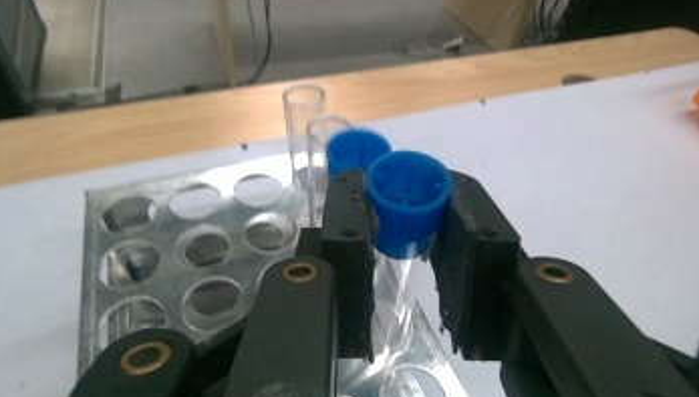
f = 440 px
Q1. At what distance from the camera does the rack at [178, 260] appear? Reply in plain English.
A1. I'd estimate 14.4cm.

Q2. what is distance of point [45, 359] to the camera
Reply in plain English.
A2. Depth: 19.7cm.

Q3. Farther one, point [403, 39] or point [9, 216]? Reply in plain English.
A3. Point [403, 39] lies farther out.

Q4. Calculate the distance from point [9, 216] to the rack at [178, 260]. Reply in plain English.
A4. It comes to 17.2cm.

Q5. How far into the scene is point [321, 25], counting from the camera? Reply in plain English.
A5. The camera is 198.9cm from point [321, 25].

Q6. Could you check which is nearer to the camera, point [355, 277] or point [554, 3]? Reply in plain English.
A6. Point [355, 277] is closest.

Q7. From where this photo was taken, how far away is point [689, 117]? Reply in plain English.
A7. I'd say 37.3cm.

